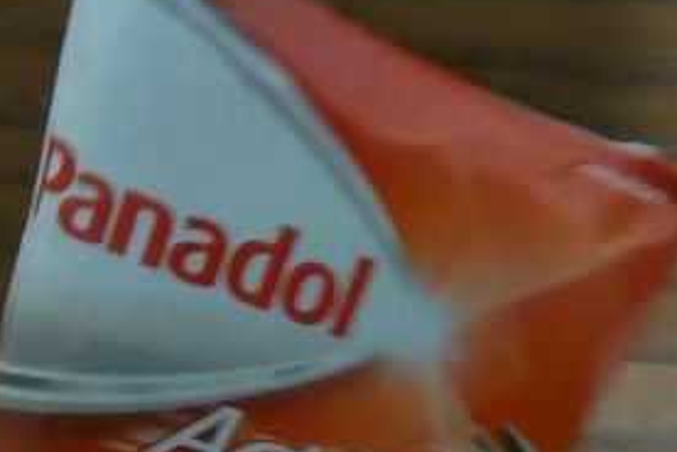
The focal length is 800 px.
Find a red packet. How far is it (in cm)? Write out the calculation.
Position in the image: (349, 259)
Edge pixels: (18, 258), (575, 434)
Size in the image = √((575 − 18)² + (434 − 258)²) = 584 px
True size ≈ 6.6 cm
Distance = focal length × true size / size in the image = 800 × 6.6 / 584 = 9.0 cm
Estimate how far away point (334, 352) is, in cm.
8.8
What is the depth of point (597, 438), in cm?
13.5
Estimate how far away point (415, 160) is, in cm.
8.7
